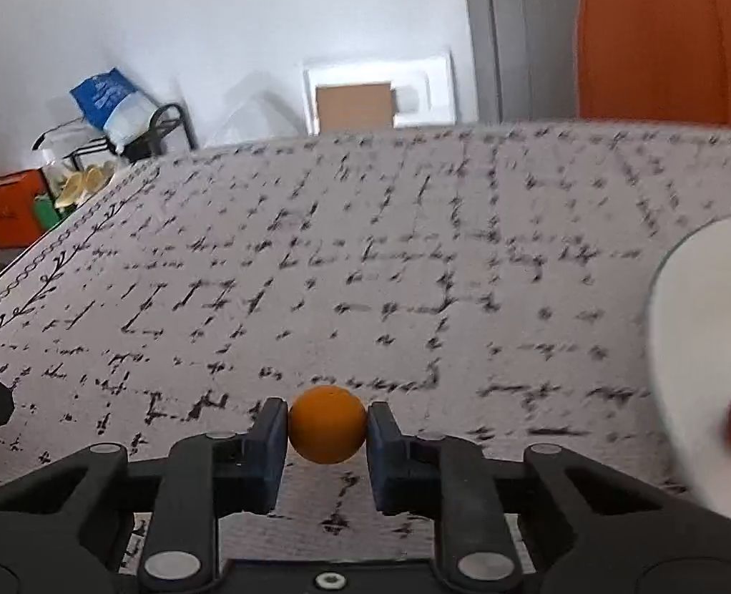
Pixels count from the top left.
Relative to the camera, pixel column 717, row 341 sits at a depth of 17 cm.
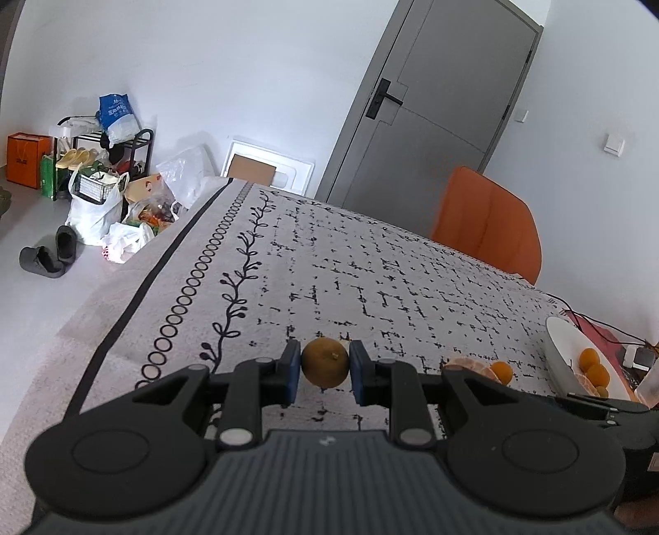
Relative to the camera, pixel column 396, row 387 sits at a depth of 8 cm.
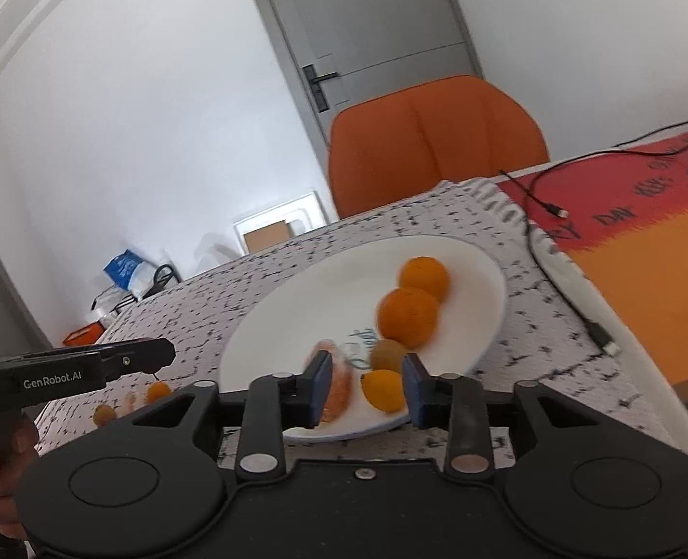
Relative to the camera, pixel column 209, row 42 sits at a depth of 138 cm.
